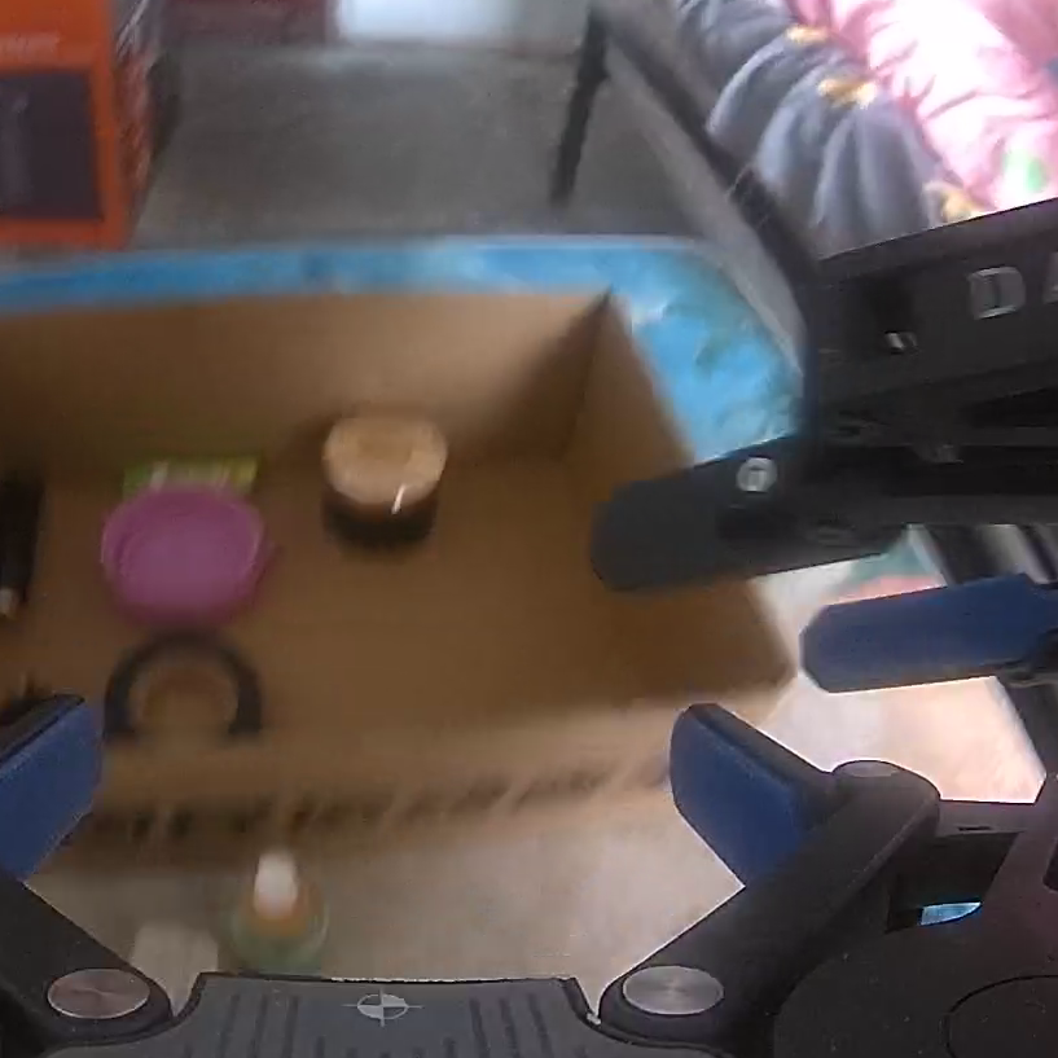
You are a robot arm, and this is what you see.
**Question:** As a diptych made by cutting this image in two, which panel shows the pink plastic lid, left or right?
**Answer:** left

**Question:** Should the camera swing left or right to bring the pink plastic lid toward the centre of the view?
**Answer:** left

